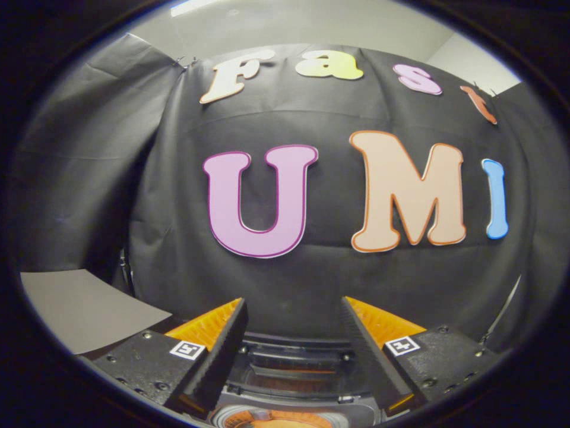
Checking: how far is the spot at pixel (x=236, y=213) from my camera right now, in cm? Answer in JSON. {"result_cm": 46.8}
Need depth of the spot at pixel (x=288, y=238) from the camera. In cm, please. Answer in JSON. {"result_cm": 42.6}
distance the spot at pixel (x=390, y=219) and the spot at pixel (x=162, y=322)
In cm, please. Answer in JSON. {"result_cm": 47.6}
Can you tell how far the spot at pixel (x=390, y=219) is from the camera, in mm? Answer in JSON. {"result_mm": 358}
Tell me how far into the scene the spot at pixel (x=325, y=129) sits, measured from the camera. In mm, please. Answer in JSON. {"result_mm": 414}
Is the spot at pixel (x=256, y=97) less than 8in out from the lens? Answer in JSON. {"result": false}
